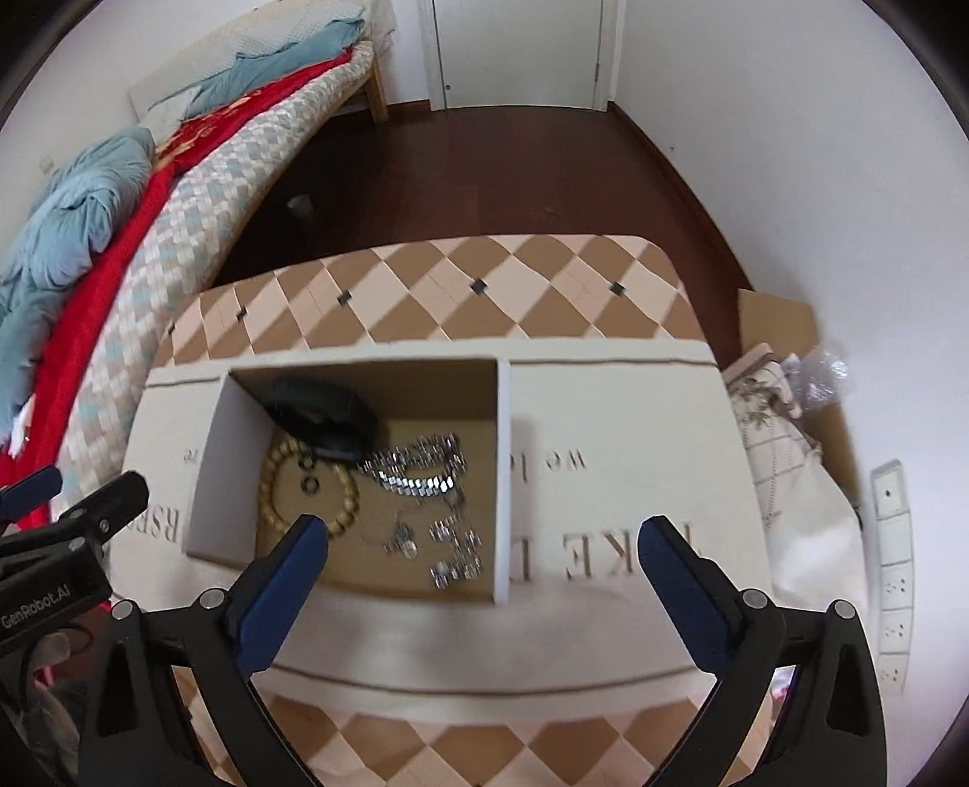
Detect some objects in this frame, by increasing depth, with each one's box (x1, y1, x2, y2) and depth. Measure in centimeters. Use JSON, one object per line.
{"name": "silver pendant necklace", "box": [360, 507, 419, 560], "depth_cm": 22.2}
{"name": "open cardboard box", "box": [184, 358, 511, 602], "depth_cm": 22.8}
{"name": "black smartwatch", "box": [263, 377, 379, 464], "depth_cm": 23.9}
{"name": "silver chain bracelet", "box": [360, 433, 466, 507], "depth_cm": 24.1}
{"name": "wooden bead bracelet", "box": [257, 437, 360, 538], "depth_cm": 24.5}

